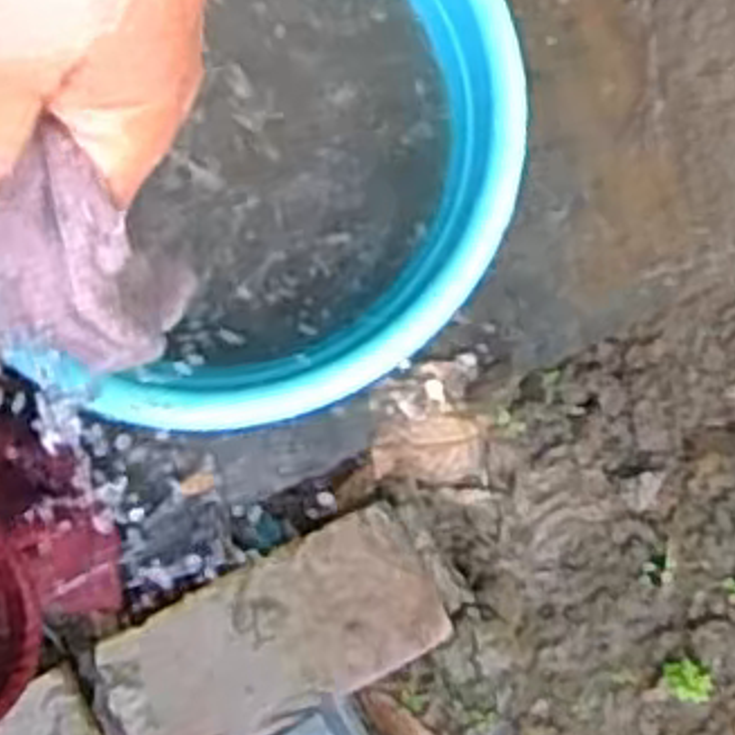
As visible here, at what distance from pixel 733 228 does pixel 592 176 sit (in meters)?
0.120

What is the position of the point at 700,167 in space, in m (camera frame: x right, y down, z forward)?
(0.266, -0.160, 1.053)

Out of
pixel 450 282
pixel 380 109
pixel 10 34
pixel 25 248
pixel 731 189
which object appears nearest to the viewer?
pixel 10 34

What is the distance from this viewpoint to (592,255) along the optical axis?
1052 millimetres

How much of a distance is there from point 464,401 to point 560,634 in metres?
0.197

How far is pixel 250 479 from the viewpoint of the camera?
40.98 inches

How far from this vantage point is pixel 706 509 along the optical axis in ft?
3.575

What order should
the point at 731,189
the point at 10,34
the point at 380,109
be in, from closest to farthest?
the point at 10,34 → the point at 380,109 → the point at 731,189

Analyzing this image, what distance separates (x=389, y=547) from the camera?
99.8cm

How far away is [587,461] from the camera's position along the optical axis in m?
1.083

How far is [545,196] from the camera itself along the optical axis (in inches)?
41.66

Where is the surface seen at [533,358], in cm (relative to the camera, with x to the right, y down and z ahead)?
(13.2, -0.8, 106.0)

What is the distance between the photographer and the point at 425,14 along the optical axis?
3.069ft

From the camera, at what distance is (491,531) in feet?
3.519

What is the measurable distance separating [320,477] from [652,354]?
28.6 centimetres

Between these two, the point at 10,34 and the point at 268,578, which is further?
the point at 268,578

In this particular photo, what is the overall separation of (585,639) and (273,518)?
10.41 inches

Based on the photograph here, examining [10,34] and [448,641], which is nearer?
[10,34]

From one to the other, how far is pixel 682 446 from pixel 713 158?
233 millimetres

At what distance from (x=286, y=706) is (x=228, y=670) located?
5.0 centimetres

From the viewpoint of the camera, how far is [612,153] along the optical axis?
1.061 meters

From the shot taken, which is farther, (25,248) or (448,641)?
(448,641)

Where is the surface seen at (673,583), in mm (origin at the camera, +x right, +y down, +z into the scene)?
(243, 169, 1087)
